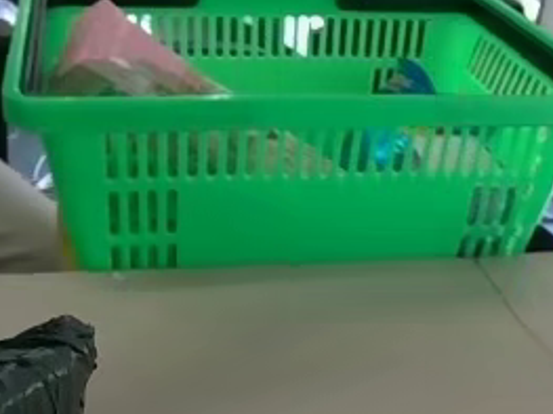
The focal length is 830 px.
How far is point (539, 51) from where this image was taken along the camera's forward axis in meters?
0.644

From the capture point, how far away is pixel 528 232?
22.19 inches

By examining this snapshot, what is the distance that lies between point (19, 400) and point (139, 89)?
472 mm

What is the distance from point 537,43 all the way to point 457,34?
136mm

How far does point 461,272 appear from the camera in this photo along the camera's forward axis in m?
0.550

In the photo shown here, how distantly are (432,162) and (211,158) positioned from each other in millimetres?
141

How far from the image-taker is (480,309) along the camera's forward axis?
20.12 inches

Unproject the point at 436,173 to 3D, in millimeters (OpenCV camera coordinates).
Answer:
(103, -20, 536)

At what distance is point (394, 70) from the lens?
2.594 feet

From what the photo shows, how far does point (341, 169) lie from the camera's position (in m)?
0.528

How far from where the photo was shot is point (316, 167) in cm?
52.2

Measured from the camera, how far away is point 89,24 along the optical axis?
583mm

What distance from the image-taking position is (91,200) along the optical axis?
0.512 m

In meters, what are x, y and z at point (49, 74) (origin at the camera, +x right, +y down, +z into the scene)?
(-0.159, -0.091, 0.594)

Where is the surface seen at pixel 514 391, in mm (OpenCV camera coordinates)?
(129, 101, 438)
